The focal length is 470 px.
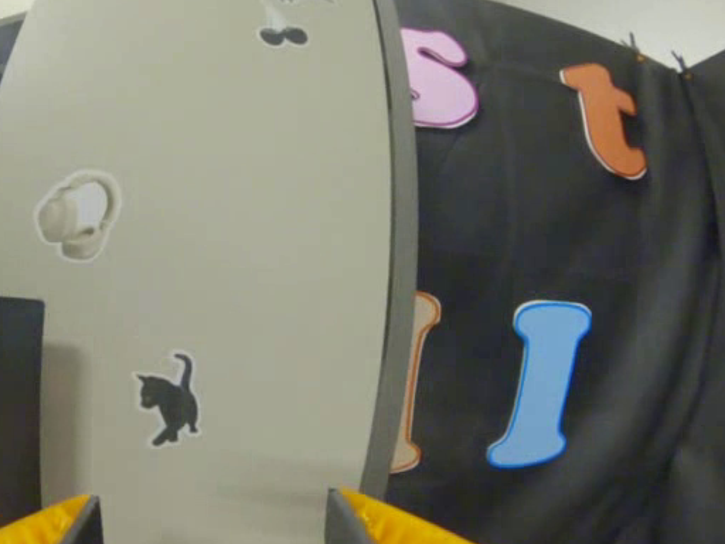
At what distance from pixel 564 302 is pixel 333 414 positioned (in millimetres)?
574

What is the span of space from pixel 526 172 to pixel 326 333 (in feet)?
1.934

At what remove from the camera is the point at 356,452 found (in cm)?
29.3

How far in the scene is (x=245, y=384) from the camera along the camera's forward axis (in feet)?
0.899

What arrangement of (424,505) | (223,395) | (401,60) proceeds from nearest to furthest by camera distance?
(223,395), (401,60), (424,505)

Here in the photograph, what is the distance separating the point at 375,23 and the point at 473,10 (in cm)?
60.9

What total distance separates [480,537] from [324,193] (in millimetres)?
774

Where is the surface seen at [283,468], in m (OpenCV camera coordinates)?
(-0.046, 0.150, 0.277)

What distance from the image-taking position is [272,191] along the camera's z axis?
289 mm

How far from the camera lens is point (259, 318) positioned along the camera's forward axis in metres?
0.280

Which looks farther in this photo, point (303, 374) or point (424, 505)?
point (424, 505)

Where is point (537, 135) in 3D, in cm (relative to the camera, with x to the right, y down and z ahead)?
(32.9, -27.1, 74.0)

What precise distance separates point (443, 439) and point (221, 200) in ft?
1.964

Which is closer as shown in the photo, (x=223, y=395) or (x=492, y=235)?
(x=223, y=395)

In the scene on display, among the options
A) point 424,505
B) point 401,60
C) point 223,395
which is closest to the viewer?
point 223,395

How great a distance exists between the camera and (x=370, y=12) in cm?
33.2

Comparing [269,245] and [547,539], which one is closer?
[269,245]

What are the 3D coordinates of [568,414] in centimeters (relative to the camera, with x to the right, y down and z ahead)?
(39.1, 26.3, 72.4)

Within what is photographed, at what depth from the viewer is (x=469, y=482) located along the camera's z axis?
70.2cm

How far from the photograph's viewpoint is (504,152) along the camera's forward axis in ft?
2.394

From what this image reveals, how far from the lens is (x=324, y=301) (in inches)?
11.57

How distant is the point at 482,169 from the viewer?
723mm

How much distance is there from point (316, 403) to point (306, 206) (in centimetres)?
14.7
